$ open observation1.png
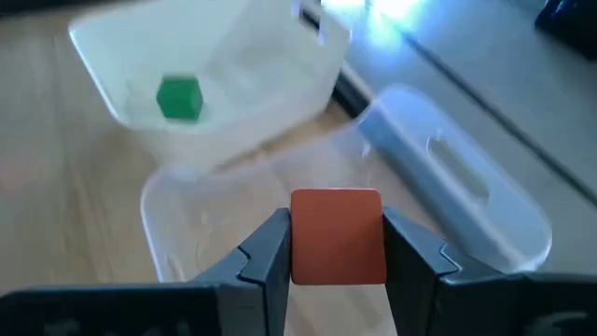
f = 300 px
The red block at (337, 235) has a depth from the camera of 3.7 inches.
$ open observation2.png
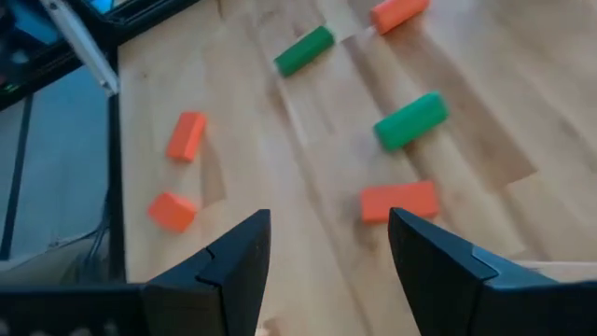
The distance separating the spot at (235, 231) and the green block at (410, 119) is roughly 9.0 inches.
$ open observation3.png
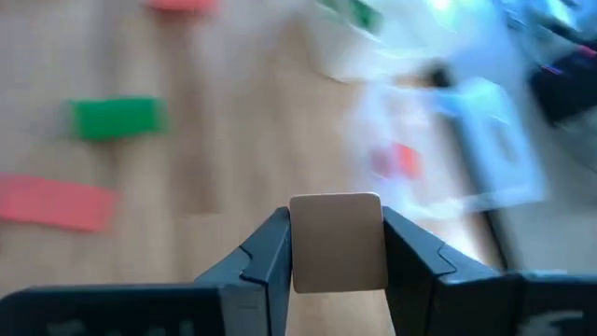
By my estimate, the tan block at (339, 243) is 3.6 inches from the camera.
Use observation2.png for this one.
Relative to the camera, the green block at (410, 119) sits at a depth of 10.7 inches.
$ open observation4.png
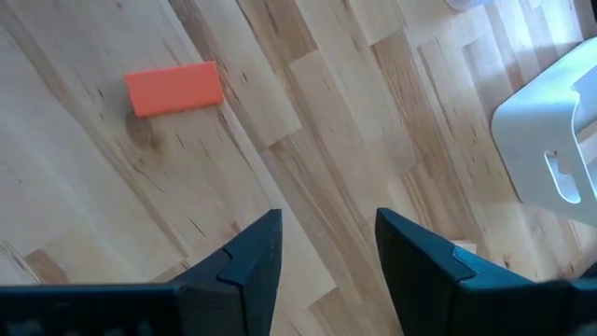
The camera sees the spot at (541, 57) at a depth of 12.9 inches.
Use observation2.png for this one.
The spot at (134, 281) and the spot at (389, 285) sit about 10.2 inches from each other.
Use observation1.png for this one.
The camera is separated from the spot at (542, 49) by 82.3 inches.
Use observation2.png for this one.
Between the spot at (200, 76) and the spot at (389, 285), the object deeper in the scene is the spot at (200, 76).
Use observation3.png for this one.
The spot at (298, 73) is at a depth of 13.9 inches.
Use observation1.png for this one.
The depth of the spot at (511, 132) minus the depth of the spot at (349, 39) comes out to 52.9 inches.
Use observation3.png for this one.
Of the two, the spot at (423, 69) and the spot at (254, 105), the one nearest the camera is the spot at (254, 105).
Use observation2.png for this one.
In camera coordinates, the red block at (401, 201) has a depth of 10.1 inches.
